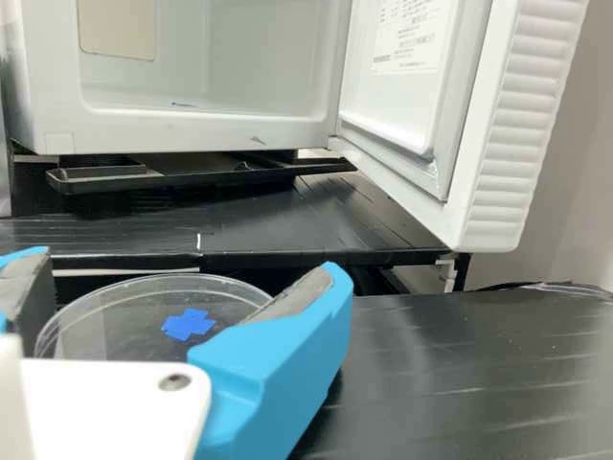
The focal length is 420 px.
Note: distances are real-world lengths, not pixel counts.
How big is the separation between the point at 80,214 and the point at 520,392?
315mm

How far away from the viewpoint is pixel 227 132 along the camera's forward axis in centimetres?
42.1

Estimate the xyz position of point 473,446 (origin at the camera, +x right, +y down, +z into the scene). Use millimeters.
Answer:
(53, 71, 138)

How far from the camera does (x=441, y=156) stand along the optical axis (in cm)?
22.8

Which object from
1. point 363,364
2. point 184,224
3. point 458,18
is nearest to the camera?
point 363,364

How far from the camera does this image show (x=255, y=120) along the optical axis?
17.33 inches

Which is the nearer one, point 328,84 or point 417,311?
point 417,311

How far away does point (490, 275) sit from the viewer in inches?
14.93

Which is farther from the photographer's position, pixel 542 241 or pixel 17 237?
pixel 542 241

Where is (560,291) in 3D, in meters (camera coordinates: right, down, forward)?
(0.150, 0.037, 0.253)

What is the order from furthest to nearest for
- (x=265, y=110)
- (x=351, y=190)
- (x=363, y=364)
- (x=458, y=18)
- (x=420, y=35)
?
1. (x=265, y=110)
2. (x=351, y=190)
3. (x=420, y=35)
4. (x=458, y=18)
5. (x=363, y=364)

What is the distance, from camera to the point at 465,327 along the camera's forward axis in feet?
0.68

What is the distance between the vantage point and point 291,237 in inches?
12.44

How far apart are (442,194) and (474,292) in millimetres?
63

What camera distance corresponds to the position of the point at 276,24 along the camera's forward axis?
1.797ft

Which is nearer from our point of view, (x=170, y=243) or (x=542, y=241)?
(x=170, y=243)

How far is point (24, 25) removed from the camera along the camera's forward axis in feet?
0.94

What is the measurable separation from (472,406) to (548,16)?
0.541 feet

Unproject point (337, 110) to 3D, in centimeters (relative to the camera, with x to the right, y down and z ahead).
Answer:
(3.3, -14.5, 51.0)

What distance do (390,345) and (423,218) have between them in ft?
0.31

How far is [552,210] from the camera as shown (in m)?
0.32

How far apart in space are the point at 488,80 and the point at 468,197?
55 mm

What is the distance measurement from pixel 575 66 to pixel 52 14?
370 millimetres
